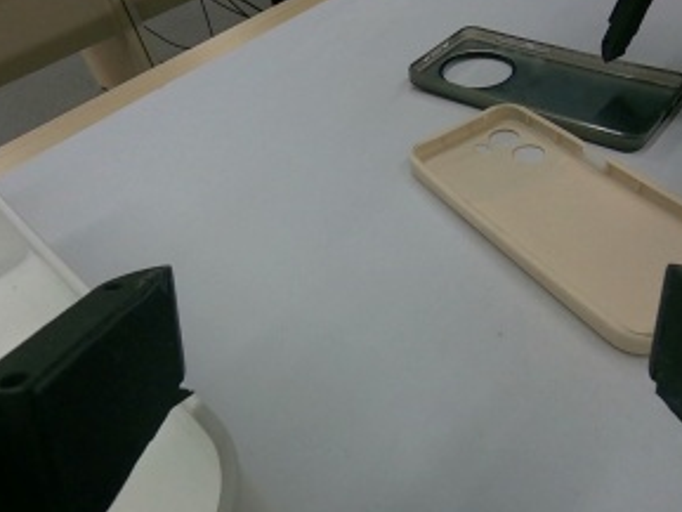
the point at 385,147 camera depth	32 cm.
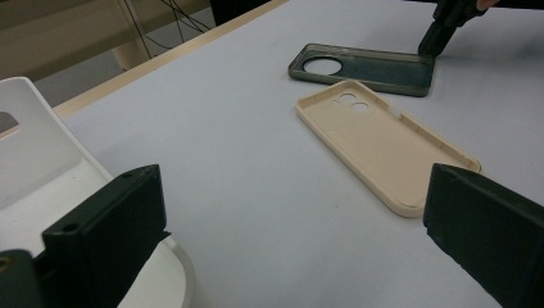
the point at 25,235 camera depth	23 cm.
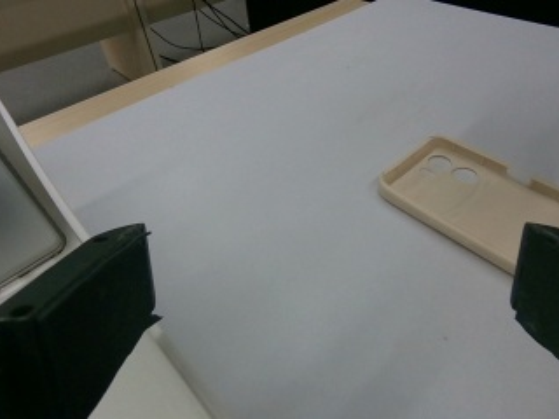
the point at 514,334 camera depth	19 cm.
